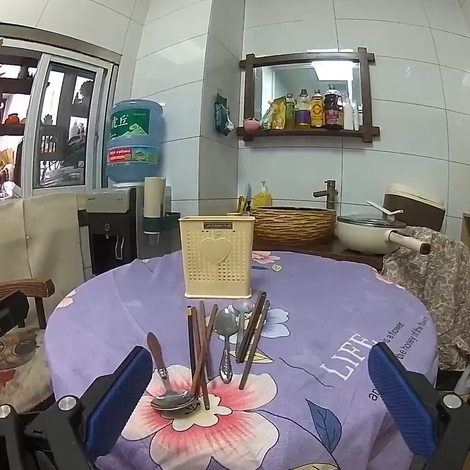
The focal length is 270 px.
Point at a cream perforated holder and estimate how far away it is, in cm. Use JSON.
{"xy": [216, 244], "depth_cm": 49.3}
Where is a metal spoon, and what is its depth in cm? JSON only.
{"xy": [226, 321], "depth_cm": 39.7}
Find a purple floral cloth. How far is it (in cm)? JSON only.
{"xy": [282, 459], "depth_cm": 18.4}
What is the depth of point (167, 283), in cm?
59.3
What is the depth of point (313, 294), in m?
0.54
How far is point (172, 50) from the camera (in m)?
1.02
